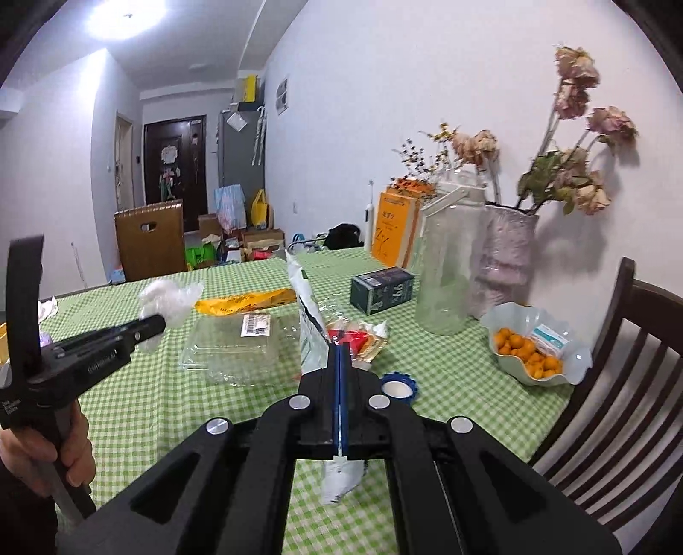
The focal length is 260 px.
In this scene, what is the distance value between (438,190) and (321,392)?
387 millimetres

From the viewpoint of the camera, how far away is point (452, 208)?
367mm

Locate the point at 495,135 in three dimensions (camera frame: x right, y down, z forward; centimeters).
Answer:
(37.5, -35.5, 47.8)

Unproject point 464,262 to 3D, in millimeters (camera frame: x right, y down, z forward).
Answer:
(207, -34, 402)

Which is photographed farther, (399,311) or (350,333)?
(399,311)

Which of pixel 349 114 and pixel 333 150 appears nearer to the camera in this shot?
pixel 349 114

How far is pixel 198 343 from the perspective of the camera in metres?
0.394

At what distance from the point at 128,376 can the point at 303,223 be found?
163.8 cm

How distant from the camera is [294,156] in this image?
1796 mm

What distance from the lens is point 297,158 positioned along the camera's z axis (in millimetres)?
1752

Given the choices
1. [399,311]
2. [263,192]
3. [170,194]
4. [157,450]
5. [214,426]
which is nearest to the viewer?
[214,426]

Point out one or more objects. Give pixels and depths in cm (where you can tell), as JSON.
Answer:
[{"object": "red wrapper", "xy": [356, 340], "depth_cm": 37.1}, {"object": "printed pouch", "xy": [308, 316]}]

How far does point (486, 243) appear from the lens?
1.426 feet

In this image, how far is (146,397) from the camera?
270 millimetres

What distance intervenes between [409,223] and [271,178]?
2.242m

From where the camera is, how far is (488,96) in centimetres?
44.9

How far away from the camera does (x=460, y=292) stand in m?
0.423

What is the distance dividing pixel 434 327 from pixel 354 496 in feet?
1.081
